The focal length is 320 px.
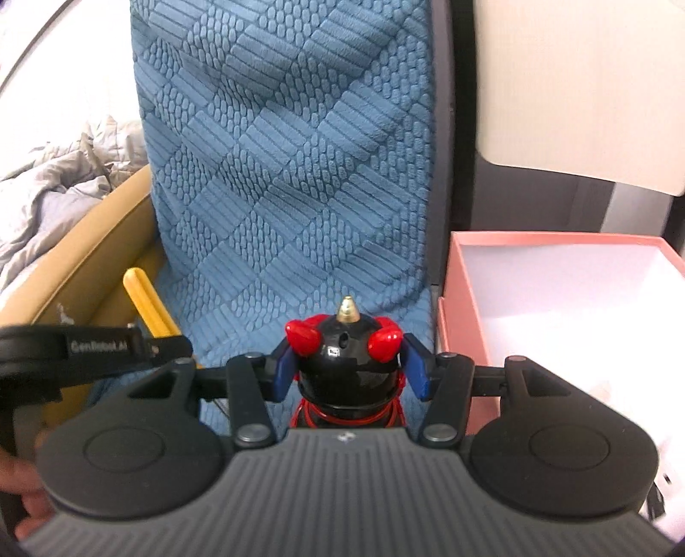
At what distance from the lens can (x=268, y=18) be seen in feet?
0.642

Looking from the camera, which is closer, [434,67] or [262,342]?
[434,67]

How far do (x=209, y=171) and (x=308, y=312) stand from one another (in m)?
0.184

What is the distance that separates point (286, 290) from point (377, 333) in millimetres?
236

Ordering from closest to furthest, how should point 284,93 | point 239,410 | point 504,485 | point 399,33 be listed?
point 504,485 → point 239,410 → point 399,33 → point 284,93

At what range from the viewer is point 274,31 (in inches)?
7.91

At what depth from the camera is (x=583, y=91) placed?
0.559ft

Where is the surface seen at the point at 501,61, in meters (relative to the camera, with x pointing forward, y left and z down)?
(0.179, -0.114, -0.157)

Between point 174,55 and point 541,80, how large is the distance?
1.112ft

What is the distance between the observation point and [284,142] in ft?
0.852

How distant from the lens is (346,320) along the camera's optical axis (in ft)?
0.404

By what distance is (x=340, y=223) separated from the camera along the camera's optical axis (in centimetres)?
29.1

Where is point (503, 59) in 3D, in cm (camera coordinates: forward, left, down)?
(17.7, -11.6, -15.8)

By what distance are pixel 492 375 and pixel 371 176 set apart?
8.09 inches

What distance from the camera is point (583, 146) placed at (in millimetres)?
196

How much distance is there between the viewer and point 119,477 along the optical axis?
36mm

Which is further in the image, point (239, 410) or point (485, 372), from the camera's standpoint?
point (485, 372)

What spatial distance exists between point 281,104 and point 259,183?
0.256ft

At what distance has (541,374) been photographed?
0.076 m

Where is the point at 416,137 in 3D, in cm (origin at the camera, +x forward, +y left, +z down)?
(23.2, -5.4, -10.5)

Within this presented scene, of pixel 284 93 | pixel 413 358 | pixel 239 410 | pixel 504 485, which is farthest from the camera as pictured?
pixel 284 93

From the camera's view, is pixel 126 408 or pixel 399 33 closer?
pixel 126 408

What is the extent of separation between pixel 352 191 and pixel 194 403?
0.746 ft
